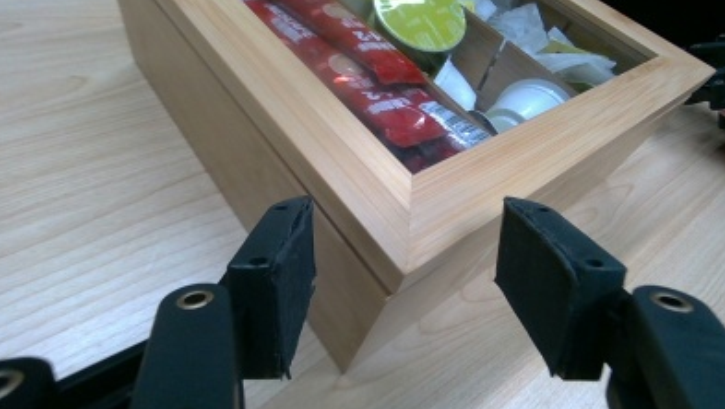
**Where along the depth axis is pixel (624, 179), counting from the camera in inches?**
11.1 in

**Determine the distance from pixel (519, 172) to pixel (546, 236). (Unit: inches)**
1.7 in

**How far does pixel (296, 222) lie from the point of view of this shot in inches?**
3.3 in

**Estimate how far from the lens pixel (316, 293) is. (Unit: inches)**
6.0 in

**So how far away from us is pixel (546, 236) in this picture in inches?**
3.0 in

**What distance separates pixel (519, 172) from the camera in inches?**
4.5 in

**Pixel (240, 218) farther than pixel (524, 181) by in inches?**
3.3 in

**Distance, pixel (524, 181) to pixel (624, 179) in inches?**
8.8 in

